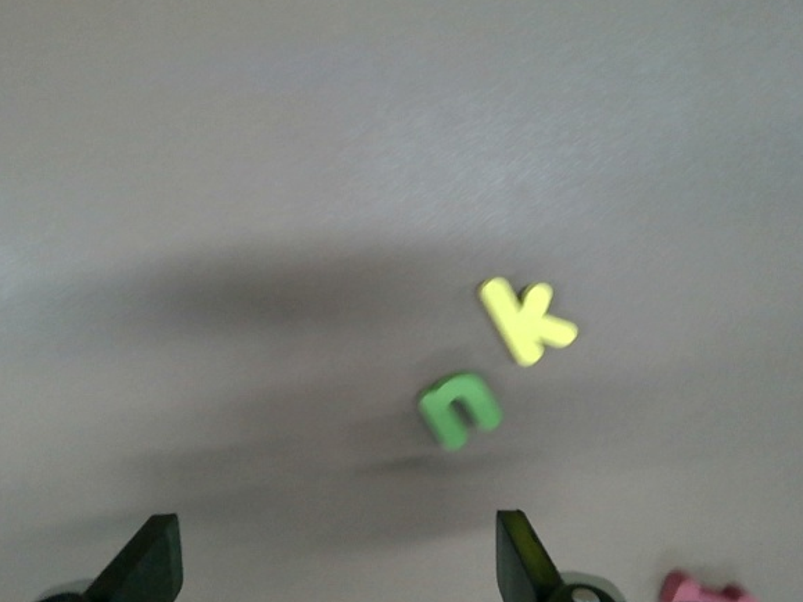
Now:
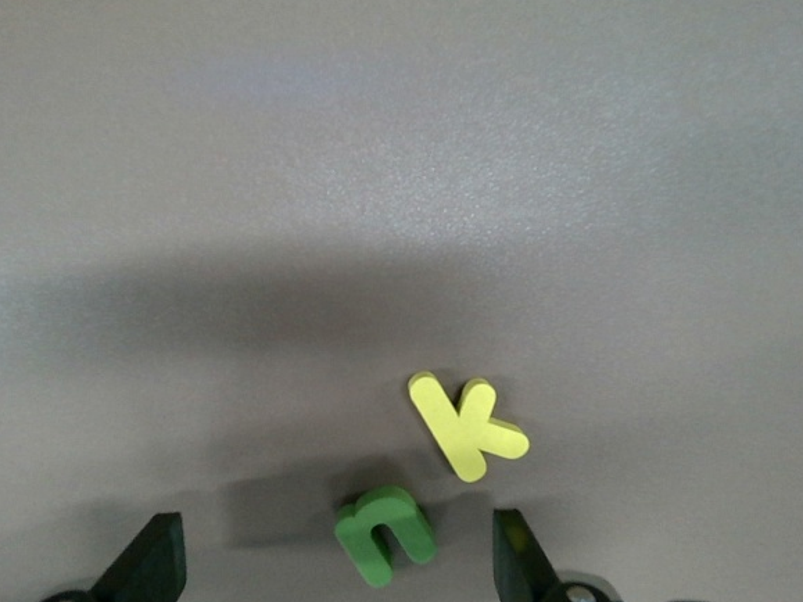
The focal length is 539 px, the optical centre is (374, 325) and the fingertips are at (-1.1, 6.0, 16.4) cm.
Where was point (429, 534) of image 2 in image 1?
[496, 405]
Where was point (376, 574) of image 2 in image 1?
[453, 438]
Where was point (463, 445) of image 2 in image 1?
[524, 335]
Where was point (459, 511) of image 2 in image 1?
[518, 390]
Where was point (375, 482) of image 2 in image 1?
[452, 366]
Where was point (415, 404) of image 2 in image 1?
[485, 304]
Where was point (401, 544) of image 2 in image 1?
[474, 411]
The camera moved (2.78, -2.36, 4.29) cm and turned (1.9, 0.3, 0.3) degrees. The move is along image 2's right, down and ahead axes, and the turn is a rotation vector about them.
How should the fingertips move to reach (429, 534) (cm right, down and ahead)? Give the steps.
In image 1: (496, 405)
Lens distortion: small
Corrected for the turn = (496, 405) rotated by (-1.9, -0.3, -0.3) degrees = (494, 423)
Shift in y = 423 − 534 = -111 px
Pixels from centre = 423 − 325 = 98 px
Depth = (focal length × move down − pixels from centre × move ahead) ÷ shift = (539 × (-2.36) − 98 × 4.29) ÷ (-111) = (-1272.04 − 420.42) ÷ (-111) = -1692.46 ÷ (-111) = 15.2 cm
Right of the camera = (x − centre x) × depth ÷ focal length = (429 − 374) × 15.2 ÷ 539 = 1.6 cm
Down from the camera = (y − centre y) × depth ÷ focal length = (534 − 325) × 15.2 ÷ 539 = 5.9 cm
From the fingertips = (right, down, depth) − fingertips = (1.6, 5.9, 15.2) − (-1.1, 6.0, 16.4) = (2.7, -0.1, -1.2) cm
Between the fingers? maybe
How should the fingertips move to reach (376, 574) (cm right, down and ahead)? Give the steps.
In image 1: (453, 438)
Lens distortion: small
Corrected for the turn = (453, 438) rotated by (-1.9, -0.3, -0.3) degrees = (451, 456)
Shift in y = 456 − 574 = -118 px
Pixels from centre = 456 − 325 = 131 px
Depth = (focal length × move down − pixels from centre × move ahead) ÷ shift = (539 × (-2.36) − 131 × 4.29) ÷ (-118) = (-1272.04 − 561.99) ÷ (-118) = -1834.03 ÷ (-118) = 15.5 cm
Right of the camera = (x − centre x) × depth ÷ focal length = (376 − 374) × 15.5 ÷ 539 = 0.1 cm
Down from the camera = (y − centre y) × depth ÷ focal length = (574 − 325) × 15.5 ÷ 539 = 7.2 cm
From the fingertips = (right, down, depth) − fingertips = (0.1, 7.2, 15.5) − (-1.1, 6.0, 16.4) = (1.2, 1.2, -0.9) cm
Between the fingers? maybe
